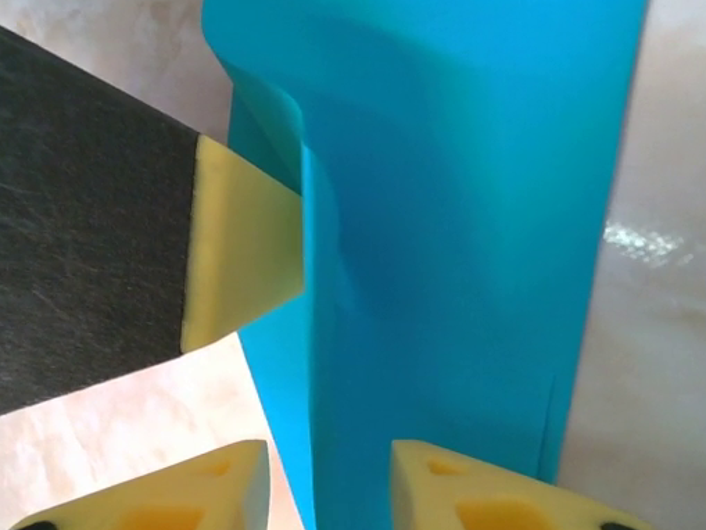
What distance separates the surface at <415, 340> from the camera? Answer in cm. Roughly 11.3 cm.
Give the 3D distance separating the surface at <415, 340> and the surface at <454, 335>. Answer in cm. Roughly 0.9 cm.
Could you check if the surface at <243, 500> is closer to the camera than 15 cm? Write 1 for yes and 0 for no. 1
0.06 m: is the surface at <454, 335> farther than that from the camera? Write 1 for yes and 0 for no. 1
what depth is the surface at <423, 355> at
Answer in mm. Roughly 112 mm.
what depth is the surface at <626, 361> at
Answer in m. Roughly 0.092 m.
